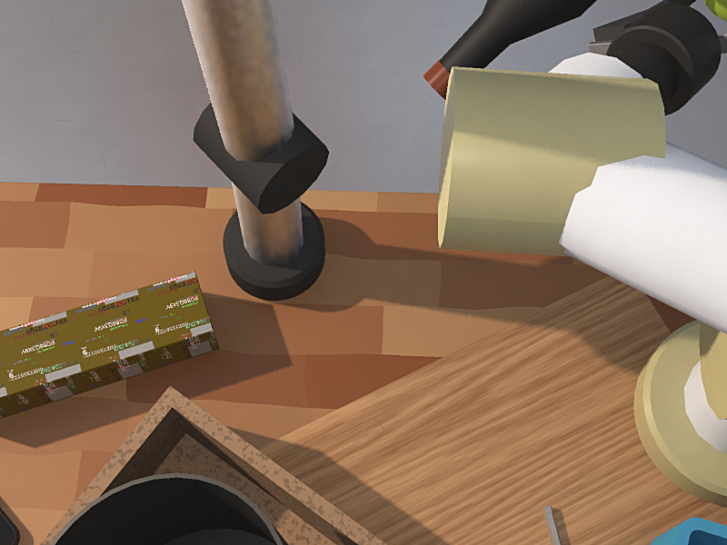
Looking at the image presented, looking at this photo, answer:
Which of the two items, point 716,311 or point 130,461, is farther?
point 130,461

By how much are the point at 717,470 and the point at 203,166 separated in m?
0.966

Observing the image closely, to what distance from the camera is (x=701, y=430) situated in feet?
2.519

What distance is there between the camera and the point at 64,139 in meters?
1.571

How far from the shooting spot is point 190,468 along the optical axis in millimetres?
792

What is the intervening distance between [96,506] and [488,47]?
43.5 centimetres

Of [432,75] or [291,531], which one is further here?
[432,75]

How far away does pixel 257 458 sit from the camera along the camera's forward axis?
2.371 feet

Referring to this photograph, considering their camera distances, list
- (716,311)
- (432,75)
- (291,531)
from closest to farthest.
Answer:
(716,311) < (291,531) < (432,75)

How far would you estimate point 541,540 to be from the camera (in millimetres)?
780

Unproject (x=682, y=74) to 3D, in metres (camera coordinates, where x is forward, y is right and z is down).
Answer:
(0.700, 0.203, -0.126)

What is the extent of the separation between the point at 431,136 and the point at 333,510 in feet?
3.111

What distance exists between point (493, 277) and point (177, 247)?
24.8cm

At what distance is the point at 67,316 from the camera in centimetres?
79.2

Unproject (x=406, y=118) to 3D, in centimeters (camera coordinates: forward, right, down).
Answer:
(159.5, 6.2, -22.3)

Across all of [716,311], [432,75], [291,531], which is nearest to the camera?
[716,311]

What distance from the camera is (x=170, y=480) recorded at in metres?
0.691

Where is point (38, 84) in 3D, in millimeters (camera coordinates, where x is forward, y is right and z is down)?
(1603, -473, -273)

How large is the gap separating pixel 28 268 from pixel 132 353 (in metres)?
0.132

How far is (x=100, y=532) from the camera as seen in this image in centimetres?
71.1

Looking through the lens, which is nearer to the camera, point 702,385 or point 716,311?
point 716,311

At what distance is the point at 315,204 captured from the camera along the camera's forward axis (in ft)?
2.879

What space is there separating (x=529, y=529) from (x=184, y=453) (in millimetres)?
253
